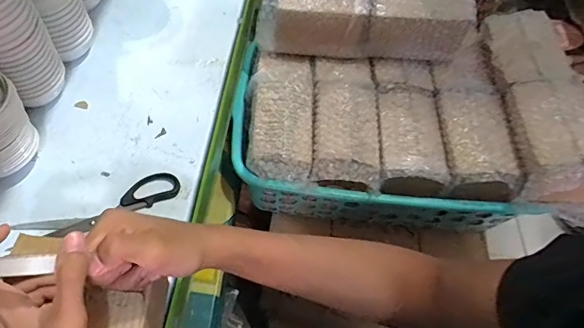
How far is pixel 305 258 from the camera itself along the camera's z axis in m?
0.39

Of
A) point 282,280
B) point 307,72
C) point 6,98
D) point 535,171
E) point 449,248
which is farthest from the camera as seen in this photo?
point 449,248

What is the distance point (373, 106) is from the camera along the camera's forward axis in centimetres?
64.1

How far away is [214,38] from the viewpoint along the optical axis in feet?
2.13

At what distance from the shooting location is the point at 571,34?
204.1 centimetres

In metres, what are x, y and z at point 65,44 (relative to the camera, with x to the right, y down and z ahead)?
(-0.310, -0.164, 0.542)

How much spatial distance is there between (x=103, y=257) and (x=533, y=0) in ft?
8.65

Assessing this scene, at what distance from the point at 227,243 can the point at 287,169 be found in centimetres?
21.8

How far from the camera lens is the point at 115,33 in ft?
2.11

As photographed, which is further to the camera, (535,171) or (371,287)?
(535,171)

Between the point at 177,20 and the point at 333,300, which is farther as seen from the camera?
the point at 177,20

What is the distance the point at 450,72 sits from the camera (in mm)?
684

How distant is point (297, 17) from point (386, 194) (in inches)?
10.96

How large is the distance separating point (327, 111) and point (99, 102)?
0.32m

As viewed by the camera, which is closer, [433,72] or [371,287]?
[371,287]

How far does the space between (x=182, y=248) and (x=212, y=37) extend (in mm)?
421

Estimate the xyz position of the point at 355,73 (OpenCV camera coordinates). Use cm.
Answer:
(8.7, -13.4, 65.4)

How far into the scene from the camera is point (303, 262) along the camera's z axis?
0.39m

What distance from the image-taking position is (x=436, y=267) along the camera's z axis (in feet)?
1.43

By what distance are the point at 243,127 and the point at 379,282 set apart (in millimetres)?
328

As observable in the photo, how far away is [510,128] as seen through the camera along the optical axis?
2.055 feet

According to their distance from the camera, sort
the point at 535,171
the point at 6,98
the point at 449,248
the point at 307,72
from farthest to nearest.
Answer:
the point at 449,248, the point at 307,72, the point at 535,171, the point at 6,98

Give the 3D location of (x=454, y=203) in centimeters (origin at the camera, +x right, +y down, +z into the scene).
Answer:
(20.4, 4.8, 62.1)
